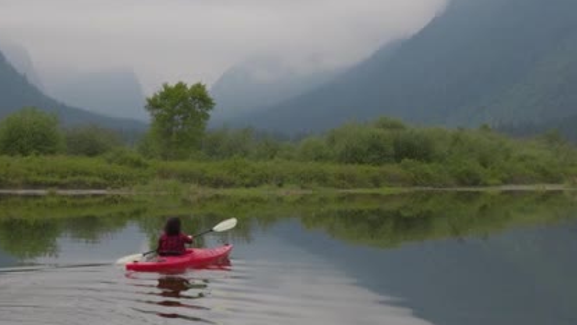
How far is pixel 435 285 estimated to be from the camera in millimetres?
19896

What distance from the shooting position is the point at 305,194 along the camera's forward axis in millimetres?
66696

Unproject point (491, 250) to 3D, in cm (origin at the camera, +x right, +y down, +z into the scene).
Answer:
(699, 303, 2800)

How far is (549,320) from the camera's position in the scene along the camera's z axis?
1601 centimetres

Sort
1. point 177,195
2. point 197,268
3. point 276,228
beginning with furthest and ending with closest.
point 177,195 > point 276,228 > point 197,268

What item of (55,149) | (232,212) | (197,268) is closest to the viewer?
(197,268)

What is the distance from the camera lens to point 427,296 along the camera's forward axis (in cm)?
1824

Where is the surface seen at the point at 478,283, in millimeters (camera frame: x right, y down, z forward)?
(4755, 3034, 20319)

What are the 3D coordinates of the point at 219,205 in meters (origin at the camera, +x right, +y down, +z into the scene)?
(-4.40, 2.75, 50.66)

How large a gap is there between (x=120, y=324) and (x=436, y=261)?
12778 millimetres

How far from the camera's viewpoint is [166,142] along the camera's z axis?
257ft

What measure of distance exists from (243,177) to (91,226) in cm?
3520

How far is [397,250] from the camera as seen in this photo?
27.3 metres

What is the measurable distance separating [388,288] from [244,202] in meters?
36.5

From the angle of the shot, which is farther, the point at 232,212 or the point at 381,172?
the point at 381,172

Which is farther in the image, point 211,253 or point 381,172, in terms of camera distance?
point 381,172

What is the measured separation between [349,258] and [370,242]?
5217 mm

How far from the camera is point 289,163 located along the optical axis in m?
73.1

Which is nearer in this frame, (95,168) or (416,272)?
(416,272)

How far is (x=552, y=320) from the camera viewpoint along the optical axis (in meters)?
16.0

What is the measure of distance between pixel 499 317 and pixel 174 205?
36.1 m

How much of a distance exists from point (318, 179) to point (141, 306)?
186 ft

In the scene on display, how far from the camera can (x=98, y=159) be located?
229 ft
